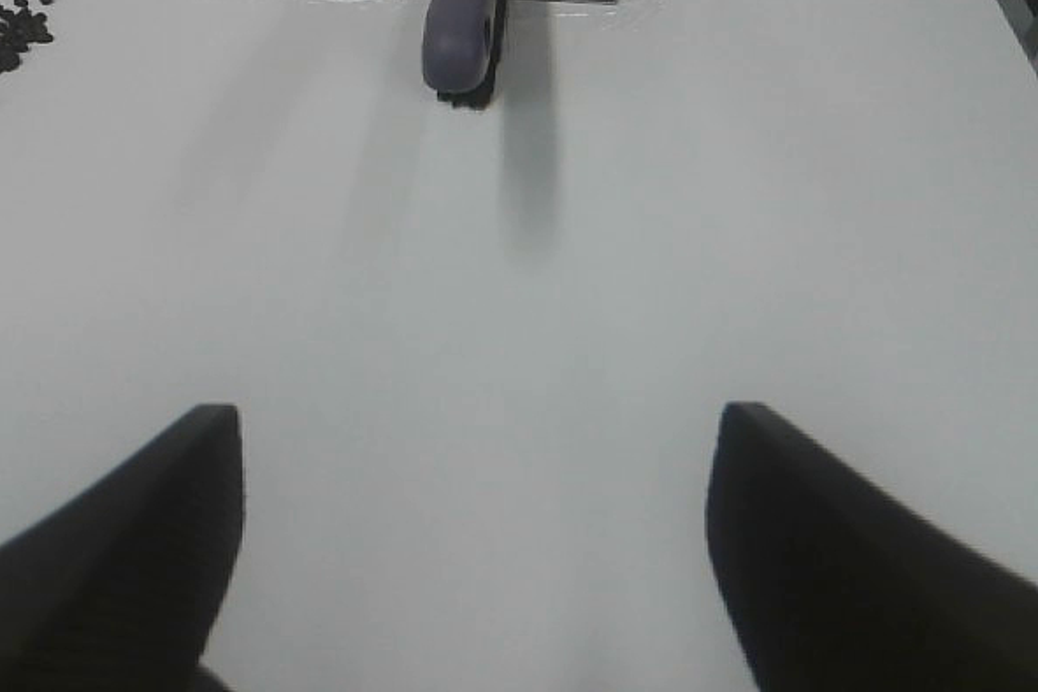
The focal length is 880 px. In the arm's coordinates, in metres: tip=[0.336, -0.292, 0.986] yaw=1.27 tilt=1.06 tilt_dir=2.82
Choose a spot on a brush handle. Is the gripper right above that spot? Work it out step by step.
Brush handle: pixel (468, 7)
Spot straight below the gripper: below the picture
Offset right in the picture ≈ 0.006 m
Offset up in the picture ≈ 0.258 m
Picture right, in the arm's axes = (cos(yaw), sin(yaw)) = (cos(1.27), sin(1.27)) = (0.296, 0.955)
Picture up, in the arm's axes = (-sin(yaw), cos(yaw)) = (-0.955, 0.296)
Move = offset right × picture right + offset up × picture up = 0.006 × (0.296, 0.955) + 0.258 × (-0.955, 0.296) = (-0.245, 0.082) m
New position = tip + move = (0.336, -0.292) + (-0.245, 0.082) = (0.091, -0.210) m
Distance to move = √((-0.245)² + 0.082²) = 0.258 m
Lined up (within 0.02 m)? 0.258 ≥ 0.02, so no
